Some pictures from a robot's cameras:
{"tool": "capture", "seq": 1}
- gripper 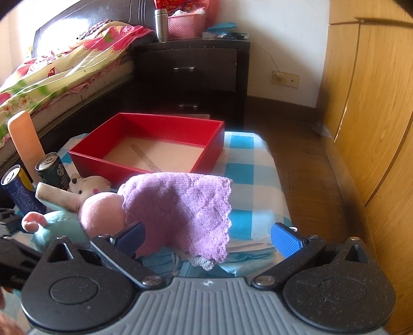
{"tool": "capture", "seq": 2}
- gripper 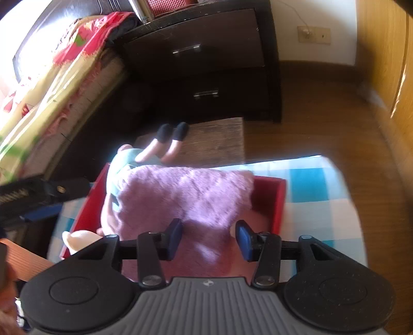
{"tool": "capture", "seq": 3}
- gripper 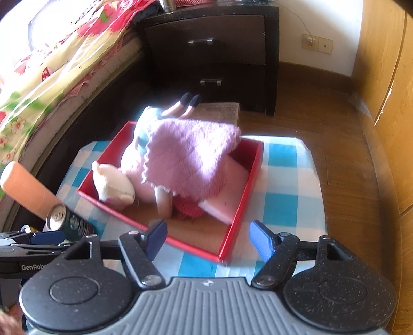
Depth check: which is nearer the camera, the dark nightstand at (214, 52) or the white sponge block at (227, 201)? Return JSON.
{"result": "white sponge block"}
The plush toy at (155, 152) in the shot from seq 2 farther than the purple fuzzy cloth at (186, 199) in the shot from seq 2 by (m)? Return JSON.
{"result_m": 0.031}
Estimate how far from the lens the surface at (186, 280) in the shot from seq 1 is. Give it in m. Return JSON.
{"result_m": 0.057}
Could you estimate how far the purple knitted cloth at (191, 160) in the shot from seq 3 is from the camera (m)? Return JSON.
{"result_m": 0.254}
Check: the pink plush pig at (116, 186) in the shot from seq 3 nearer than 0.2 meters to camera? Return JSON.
{"result": false}
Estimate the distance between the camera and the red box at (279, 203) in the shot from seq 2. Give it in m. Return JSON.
{"result_m": 0.182}
